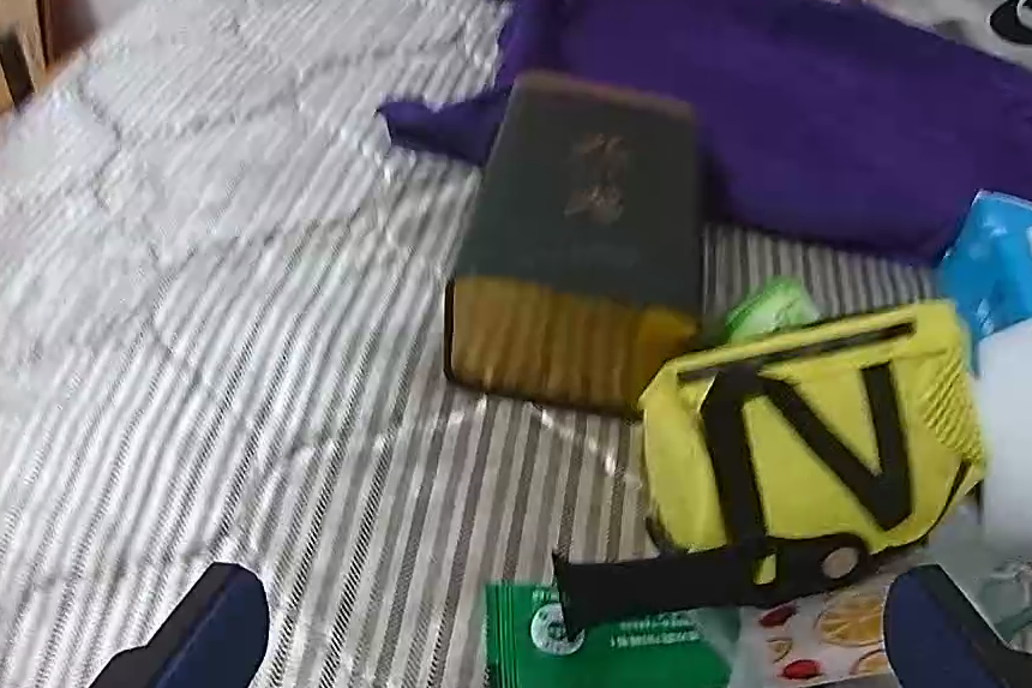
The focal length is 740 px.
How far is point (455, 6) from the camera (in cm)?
43.7
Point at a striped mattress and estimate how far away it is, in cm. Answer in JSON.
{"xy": [136, 368], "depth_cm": 24.8}
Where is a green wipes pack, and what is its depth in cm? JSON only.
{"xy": [604, 662], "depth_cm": 21.0}
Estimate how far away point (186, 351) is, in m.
0.26
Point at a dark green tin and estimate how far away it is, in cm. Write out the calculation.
Pixel: (586, 229)
Opposite edges: (469, 223), (704, 276)
Apparent size = sqrt((704 - 469)^2 + (276 - 223)^2) = 241 px
Actual size: about 7.7 cm
Distance = focal length * actual size / apparent size = 740 * 7.7 / 241 = 23.6 cm
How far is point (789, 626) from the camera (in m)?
0.20
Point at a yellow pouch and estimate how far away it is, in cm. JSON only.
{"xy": [814, 440], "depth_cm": 21.6}
